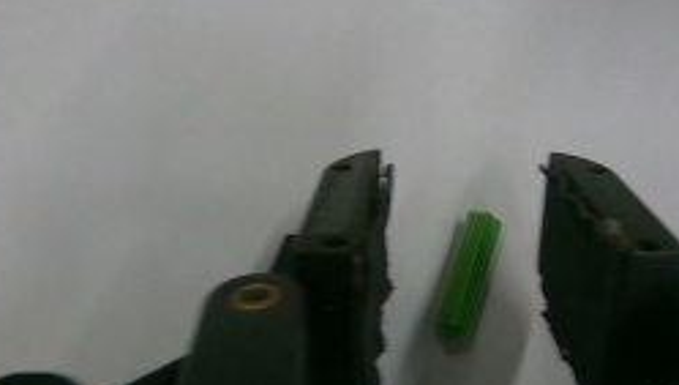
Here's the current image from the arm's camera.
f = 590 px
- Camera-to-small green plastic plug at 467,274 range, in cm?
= 11.0
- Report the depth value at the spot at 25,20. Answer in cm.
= 13.7
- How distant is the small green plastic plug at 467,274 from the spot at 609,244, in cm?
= 4.2
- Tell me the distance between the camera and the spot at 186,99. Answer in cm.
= 13.0
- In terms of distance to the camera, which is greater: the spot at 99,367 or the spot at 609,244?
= spot at 99,367
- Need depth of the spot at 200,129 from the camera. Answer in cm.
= 12.7
